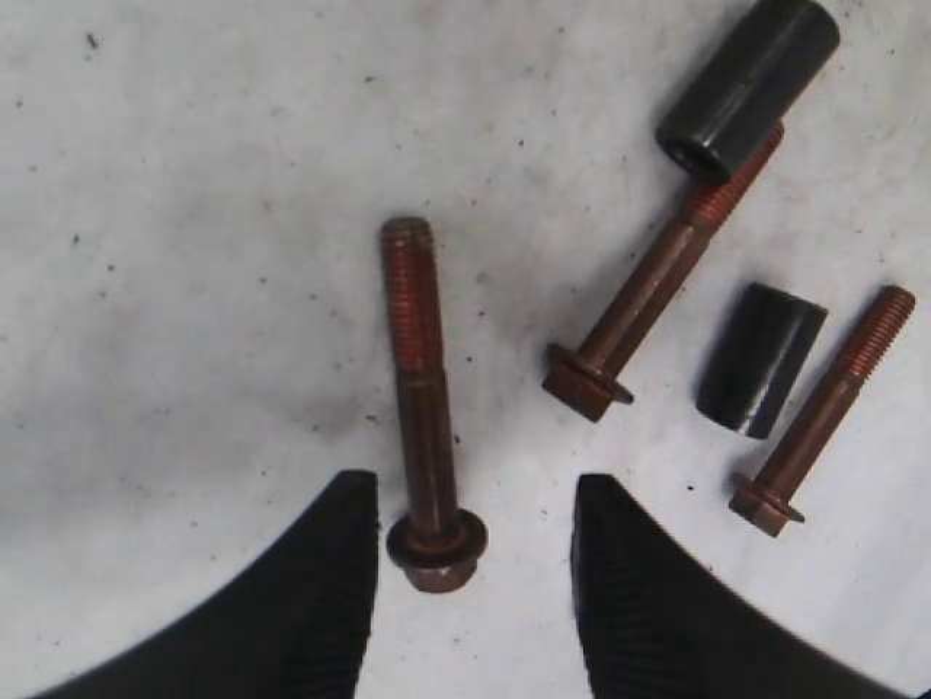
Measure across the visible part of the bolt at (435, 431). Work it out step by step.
Actual size ≈ 7.0 cm
Edges: (430, 227), (439, 592)
Apparent size = √((439 − 430)² + (592 − 227)²) = 365 px
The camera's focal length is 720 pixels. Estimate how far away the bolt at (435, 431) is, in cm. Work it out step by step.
Distance = focal length × actual size / apparent size = 720 × 7.0 / 365 = 13.8 cm
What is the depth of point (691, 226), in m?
0.145
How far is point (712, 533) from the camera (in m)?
0.198
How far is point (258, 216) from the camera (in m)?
0.114
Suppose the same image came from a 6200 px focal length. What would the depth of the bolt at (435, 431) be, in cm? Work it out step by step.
Distance = focal length × actual size / apparent size = 6200 × 7.0 / 365 = 118.9 cm
